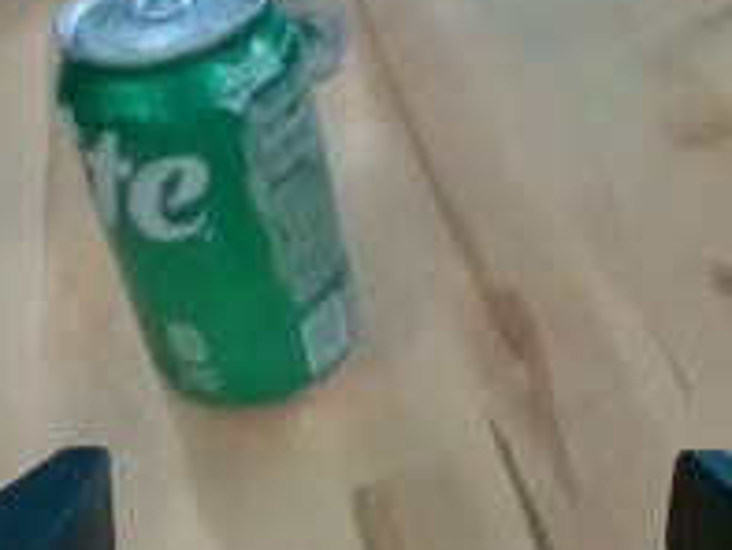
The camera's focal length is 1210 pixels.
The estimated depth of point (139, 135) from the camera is 11.5 inches.
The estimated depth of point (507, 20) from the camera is 20.1 inches.
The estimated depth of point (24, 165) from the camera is 18.9 inches.
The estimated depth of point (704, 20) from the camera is 19.2 inches.
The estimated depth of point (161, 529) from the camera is 13.1 inches.
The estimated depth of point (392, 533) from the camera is 12.6 inches.
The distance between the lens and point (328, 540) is 12.7 inches.
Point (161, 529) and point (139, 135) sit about 4.4 inches from each other.
